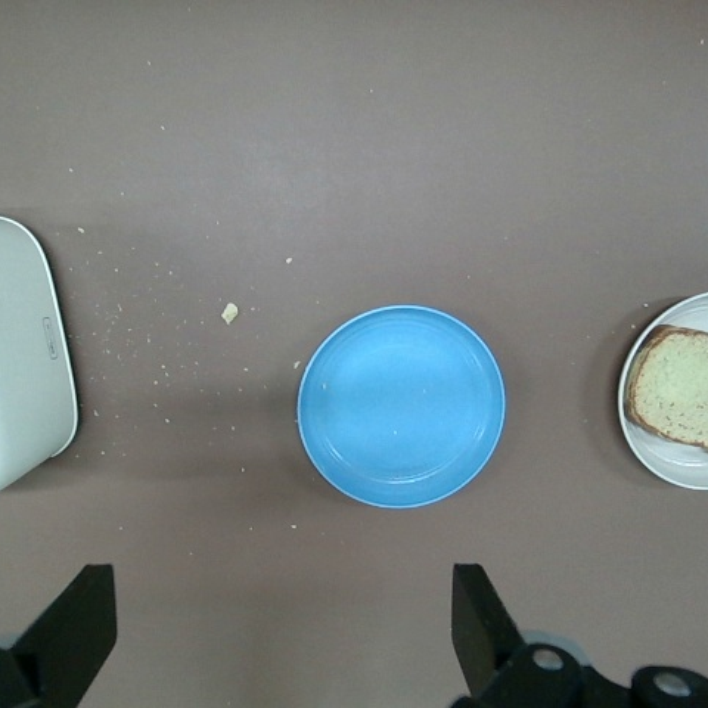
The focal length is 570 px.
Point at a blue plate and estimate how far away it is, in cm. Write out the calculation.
Position in the image: (400, 398)
Edges: (328, 480), (474, 334)
Apparent span = sqrt((474 - 328)^2 + (480 - 334)^2) = 206 px
True span: about 19.9 cm
Depth = focal length * true span / apparent span = 570 * 19.9 / 206 = 55.1 cm
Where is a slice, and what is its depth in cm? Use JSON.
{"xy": [698, 387], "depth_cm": 55.2}
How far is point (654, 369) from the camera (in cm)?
54.8
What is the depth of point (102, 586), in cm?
14.3
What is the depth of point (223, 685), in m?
0.614
